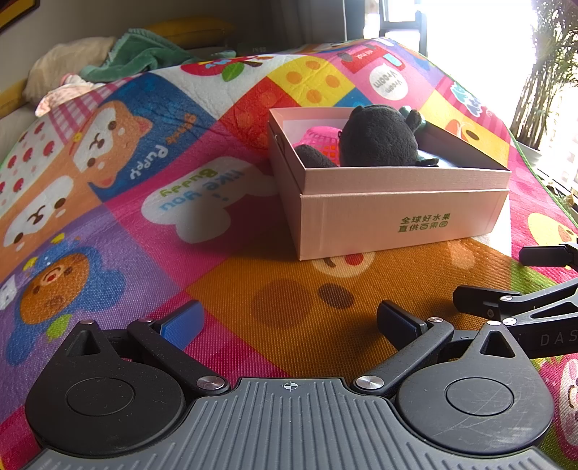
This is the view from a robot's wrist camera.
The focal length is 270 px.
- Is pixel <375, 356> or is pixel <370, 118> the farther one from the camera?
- pixel <370, 118>
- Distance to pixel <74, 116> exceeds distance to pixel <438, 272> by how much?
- 14.1 centimetres
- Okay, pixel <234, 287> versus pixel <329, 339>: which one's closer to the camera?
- pixel <329, 339>
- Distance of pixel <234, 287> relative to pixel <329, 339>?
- 6.9 centimetres
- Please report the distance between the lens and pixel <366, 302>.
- 16.4 centimetres
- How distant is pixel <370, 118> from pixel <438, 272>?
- 13.6 centimetres
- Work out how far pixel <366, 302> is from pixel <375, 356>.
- 3.9 centimetres
